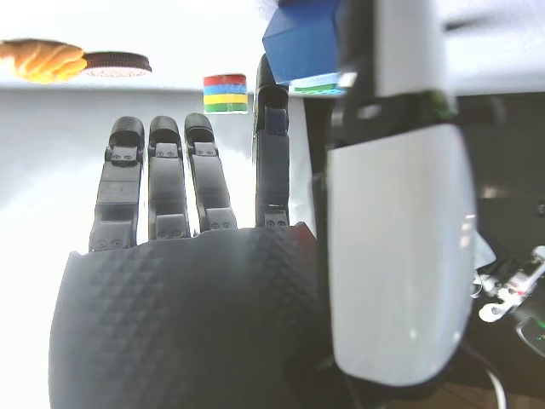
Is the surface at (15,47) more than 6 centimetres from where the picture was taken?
yes
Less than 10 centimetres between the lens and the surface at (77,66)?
no
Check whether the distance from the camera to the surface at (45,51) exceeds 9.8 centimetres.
yes
